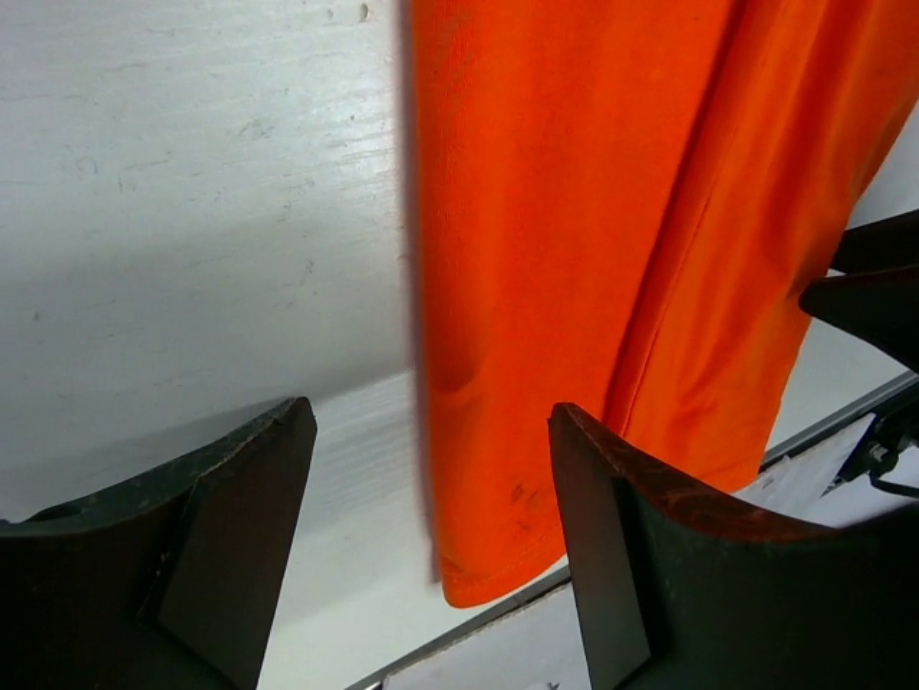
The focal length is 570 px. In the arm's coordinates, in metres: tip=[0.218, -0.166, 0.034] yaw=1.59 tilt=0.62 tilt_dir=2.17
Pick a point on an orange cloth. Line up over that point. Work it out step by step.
Orange cloth: pixel (646, 168)
Spot straight below the gripper: (397, 378)
Offset right in the picture ≈ 0.078 m
Offset up in the picture ≈ 0.052 m
Picture right, in the arm's axes = (cos(yaw), sin(yaw)) = (cos(1.59), sin(1.59)) = (-0.019, 1.000)
Picture up, in the arm's axes = (-sin(yaw), cos(yaw)) = (-1.000, -0.019)
Move = offset right × picture right + offset up × picture up = 0.078 × (-0.019, 1.000) + 0.052 × (-1.000, -0.019) = (-0.053, 0.077) m
Goal = tip + move = (0.218, -0.166) + (-0.053, 0.077) = (0.165, -0.089) m
Distance to move = √((-0.053)² + 0.077²) = 0.093 m
Already lined up (within 0.02 m)? 0.093 ≥ 0.02, so no
